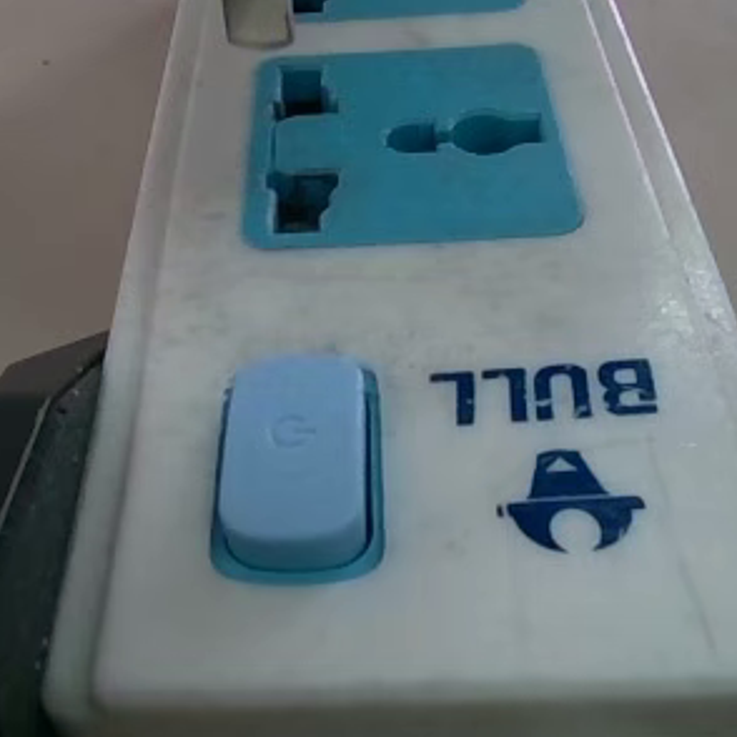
<question>Edge to edge, how wide is the blue switch?</question>
<answer>approximately 1.2 cm</answer>
<question>what is distance of the blue switch to the camera</question>
<answer>approximately 7.4 cm</answer>
<question>the depth at the power strip?</question>
<answer>approximately 6.7 cm</answer>
